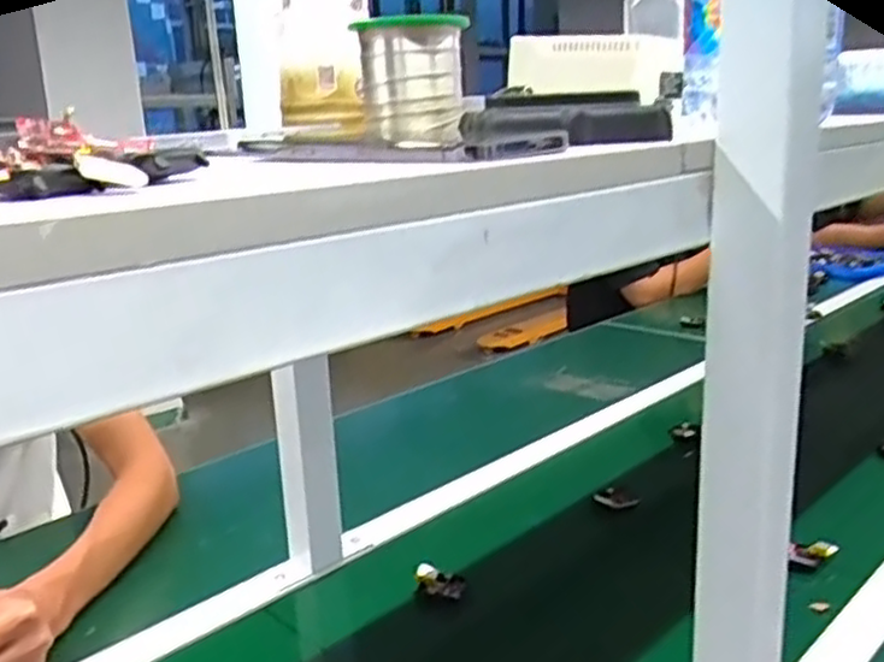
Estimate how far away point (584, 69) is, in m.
0.810
